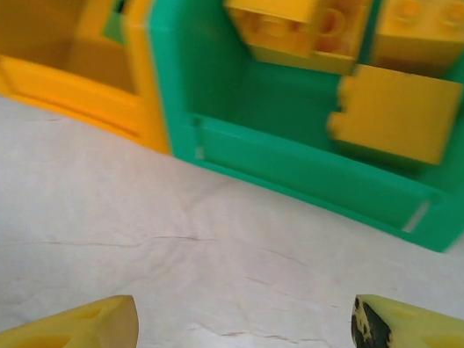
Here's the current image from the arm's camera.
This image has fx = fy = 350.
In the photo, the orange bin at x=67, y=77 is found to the left of the gripper.
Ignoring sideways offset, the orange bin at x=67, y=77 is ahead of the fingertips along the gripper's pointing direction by 11 centimetres.
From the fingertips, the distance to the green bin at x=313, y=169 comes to 6 centimetres.
